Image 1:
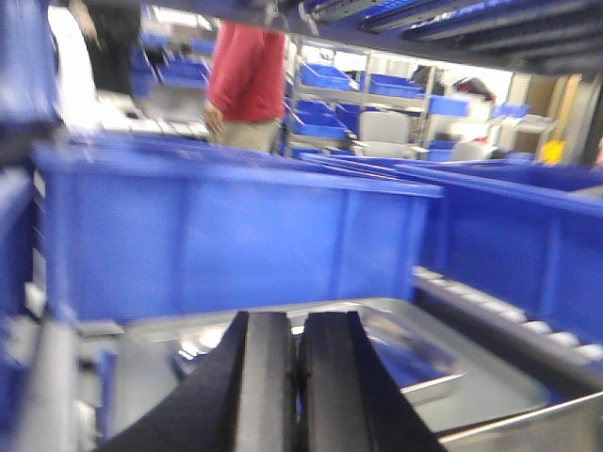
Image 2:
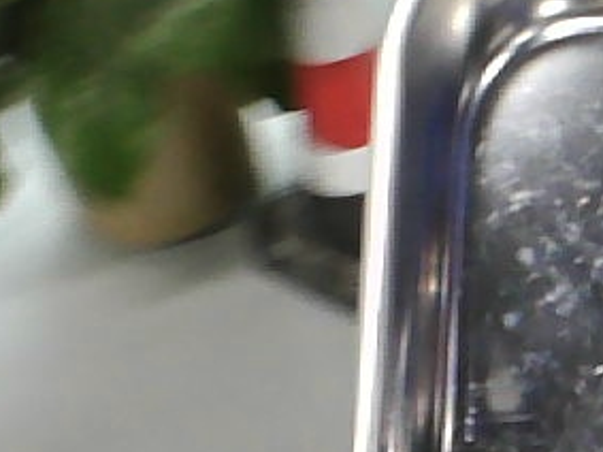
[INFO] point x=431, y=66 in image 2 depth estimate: 15.3 cm
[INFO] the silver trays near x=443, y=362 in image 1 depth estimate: 44.4 cm
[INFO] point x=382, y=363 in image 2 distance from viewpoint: 12.5 cm
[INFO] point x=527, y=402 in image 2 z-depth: 14.4 cm
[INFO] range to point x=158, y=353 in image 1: 42.9 cm
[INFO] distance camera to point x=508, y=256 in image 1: 65.4 cm
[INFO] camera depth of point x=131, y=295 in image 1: 47.7 cm
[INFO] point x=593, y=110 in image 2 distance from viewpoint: 15.7 cm
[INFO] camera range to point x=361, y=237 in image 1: 60.1 cm
